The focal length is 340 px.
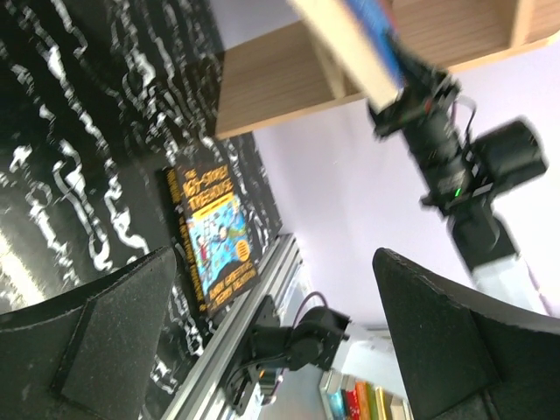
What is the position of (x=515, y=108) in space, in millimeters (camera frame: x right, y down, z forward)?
(405, -182, 583)

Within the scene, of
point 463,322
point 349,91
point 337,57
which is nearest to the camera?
point 463,322

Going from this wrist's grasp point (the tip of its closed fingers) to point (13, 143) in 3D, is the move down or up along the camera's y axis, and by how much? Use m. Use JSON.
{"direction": "up", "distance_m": 0.074}

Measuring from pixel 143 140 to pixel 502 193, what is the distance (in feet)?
1.379

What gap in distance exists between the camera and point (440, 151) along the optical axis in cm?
38.4

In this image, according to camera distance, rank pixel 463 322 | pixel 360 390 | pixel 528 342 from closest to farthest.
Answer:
pixel 528 342, pixel 463 322, pixel 360 390

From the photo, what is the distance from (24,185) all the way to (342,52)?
0.942 ft

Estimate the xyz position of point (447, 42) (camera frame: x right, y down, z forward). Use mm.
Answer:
(214, -220, 434)

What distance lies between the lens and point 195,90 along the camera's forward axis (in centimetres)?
52.1

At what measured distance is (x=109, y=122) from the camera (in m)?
0.356

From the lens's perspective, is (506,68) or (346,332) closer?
(346,332)

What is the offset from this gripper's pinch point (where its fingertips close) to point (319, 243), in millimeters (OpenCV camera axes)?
(92, 52, 648)

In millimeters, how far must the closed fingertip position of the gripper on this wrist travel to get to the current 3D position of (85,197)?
248

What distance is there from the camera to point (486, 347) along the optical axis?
7.2cm

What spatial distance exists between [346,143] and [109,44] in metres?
0.441

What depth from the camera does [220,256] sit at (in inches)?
18.78

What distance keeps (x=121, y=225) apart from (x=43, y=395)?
308 mm

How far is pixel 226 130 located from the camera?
555 mm

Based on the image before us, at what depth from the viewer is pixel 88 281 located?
0.305m

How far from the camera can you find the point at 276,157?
2.373 ft

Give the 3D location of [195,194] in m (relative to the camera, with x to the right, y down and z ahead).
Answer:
(-0.112, -0.024, 0.446)

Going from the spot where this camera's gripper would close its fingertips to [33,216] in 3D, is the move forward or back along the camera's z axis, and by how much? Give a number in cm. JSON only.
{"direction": "forward", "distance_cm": 12.1}

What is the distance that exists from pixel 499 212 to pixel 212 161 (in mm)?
552

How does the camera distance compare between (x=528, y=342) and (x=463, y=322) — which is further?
(x=463, y=322)

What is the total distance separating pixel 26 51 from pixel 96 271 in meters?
0.199

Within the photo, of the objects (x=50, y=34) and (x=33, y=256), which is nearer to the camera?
(x=33, y=256)

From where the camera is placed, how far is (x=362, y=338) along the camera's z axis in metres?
0.477
